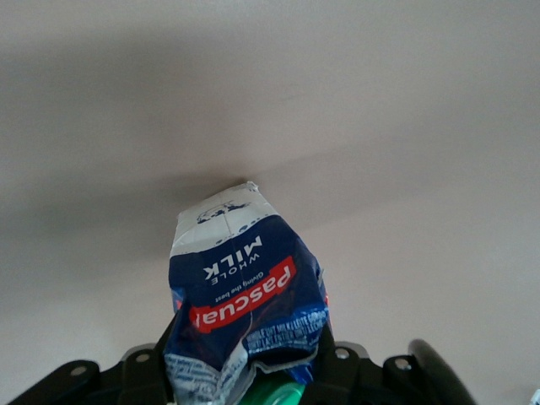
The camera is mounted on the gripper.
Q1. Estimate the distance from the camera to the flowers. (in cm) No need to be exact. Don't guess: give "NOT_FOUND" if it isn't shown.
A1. NOT_FOUND

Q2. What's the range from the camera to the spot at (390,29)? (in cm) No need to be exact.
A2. 26

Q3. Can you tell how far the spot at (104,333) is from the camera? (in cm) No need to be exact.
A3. 37

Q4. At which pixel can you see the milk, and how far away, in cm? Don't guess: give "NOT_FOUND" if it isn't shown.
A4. (244,304), 11 centimeters

